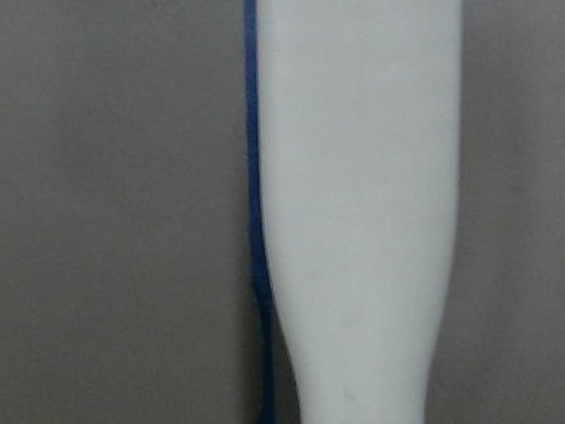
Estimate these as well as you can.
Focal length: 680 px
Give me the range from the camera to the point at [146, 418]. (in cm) 32.3 centimeters
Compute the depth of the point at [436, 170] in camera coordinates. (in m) 0.134 meters
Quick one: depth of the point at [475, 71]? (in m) 0.299 meters
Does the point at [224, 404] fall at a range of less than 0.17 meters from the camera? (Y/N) N
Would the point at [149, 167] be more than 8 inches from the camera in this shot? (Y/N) Y
